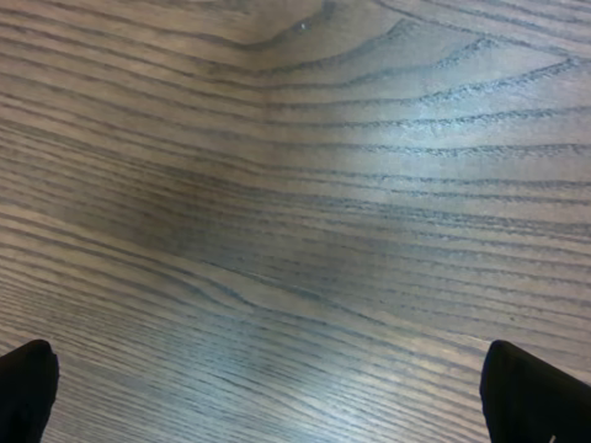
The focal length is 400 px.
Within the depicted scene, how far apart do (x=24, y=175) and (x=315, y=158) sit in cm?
14.0

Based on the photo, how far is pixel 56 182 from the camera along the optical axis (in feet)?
0.60

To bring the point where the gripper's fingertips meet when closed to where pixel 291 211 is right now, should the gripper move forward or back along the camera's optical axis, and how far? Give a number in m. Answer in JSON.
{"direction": "forward", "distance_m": 0.085}

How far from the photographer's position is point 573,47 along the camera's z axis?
0.16 metres

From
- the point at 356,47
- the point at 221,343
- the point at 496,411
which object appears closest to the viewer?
the point at 496,411

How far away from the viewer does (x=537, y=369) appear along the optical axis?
80 mm

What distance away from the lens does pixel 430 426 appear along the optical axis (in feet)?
0.64

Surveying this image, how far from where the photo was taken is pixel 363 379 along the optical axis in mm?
193

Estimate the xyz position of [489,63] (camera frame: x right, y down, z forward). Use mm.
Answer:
(77, -63, 165)

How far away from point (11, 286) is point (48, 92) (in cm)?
10.0

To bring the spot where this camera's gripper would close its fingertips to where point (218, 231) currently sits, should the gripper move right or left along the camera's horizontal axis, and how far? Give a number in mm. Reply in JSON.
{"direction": "left", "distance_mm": 27}

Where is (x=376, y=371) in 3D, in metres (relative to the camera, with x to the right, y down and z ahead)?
(0.038, 0.071, 0.192)

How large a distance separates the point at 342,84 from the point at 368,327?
109 mm

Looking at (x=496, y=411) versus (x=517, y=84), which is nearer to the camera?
(x=496, y=411)

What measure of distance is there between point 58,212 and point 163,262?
5.7 cm

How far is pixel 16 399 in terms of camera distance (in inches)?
2.97

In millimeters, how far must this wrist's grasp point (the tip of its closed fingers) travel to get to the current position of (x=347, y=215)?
97

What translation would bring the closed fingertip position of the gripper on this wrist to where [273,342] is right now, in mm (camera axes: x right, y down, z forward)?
(-2, 24, 97)

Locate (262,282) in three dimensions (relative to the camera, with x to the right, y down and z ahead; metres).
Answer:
(-0.016, 0.028, 0.186)

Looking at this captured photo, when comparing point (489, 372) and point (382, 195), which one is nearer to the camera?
point (489, 372)

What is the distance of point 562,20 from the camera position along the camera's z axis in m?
0.16

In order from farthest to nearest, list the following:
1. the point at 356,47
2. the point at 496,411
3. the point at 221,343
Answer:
the point at 221,343
the point at 356,47
the point at 496,411

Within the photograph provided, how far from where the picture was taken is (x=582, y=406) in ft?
0.23

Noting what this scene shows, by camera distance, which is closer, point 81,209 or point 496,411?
point 496,411

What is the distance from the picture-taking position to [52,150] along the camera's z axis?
0.18 m

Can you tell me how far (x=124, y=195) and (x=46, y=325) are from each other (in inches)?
3.30

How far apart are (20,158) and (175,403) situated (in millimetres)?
144
